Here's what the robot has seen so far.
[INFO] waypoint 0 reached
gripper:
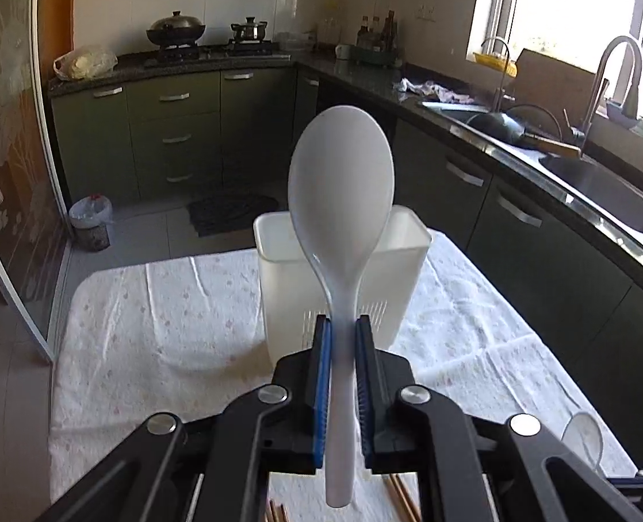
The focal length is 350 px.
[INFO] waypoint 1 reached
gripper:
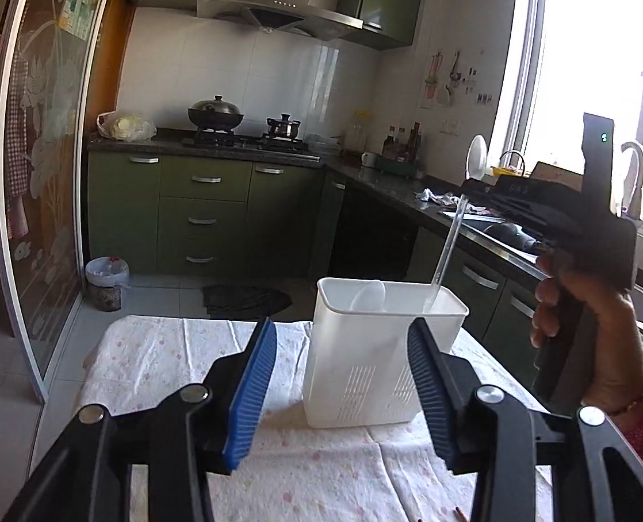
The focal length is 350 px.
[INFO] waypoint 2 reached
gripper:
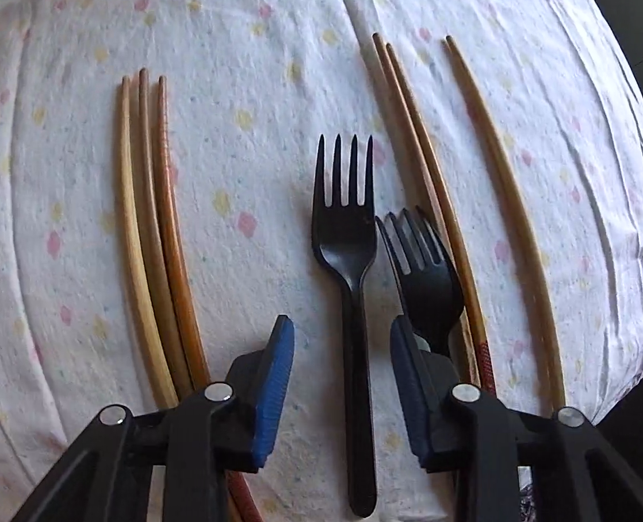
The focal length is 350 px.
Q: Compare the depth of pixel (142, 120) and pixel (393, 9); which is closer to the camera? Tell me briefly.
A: I'd say pixel (142, 120).
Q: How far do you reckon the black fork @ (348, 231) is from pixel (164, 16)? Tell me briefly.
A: My estimate is 13.8cm.
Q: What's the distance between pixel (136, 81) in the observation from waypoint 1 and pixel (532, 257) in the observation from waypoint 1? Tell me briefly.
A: Just about 227.8cm.
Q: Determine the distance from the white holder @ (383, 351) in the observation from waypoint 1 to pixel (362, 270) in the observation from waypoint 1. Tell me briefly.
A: Approximately 119.5cm.
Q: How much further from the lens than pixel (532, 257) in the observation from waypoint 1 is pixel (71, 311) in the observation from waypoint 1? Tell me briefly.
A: 55.9cm farther.
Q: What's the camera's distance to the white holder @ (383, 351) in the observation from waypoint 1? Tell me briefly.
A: I'd estimate 31.9cm.
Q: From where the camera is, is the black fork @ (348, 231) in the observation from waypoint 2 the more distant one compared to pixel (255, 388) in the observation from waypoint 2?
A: yes
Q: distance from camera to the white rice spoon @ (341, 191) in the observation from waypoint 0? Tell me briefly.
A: Somewhere near 12.0cm.
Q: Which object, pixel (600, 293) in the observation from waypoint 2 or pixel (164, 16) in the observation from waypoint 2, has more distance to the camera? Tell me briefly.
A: Pixel (600, 293) in the observation from waypoint 2 is more distant.
